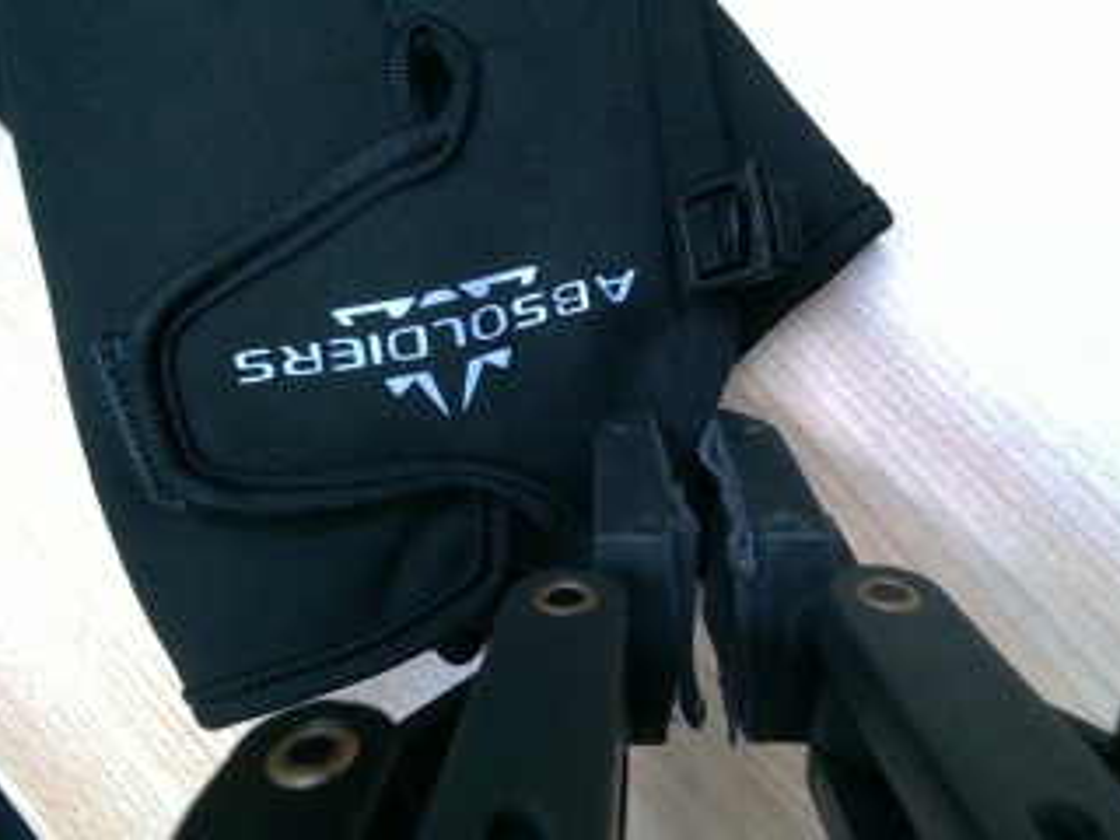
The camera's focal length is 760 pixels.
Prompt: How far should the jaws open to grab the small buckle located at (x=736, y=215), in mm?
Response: Approximately 12 millimeters.

